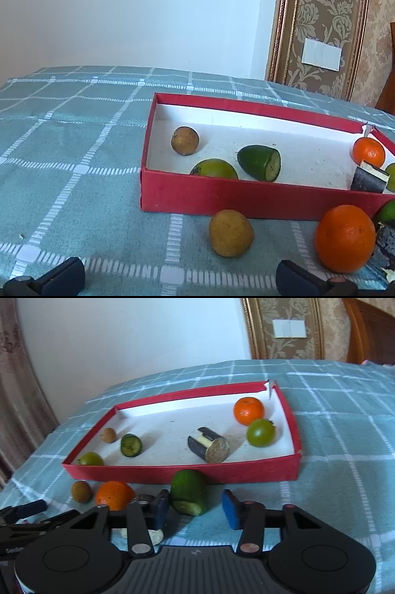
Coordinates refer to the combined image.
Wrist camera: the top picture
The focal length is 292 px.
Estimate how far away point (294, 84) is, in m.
0.871
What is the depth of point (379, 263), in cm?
15.6
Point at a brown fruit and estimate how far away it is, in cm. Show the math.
Position in the image: (232, 232)
Endpoints: (231, 210), (231, 257)
Size in the image = 257 - 210 = 47 px
Actual size ~ 2.8 cm
Depth = focal length * actual size / size in the image = 292 * 2.8 / 47 = 17.4 cm
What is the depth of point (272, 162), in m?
0.234
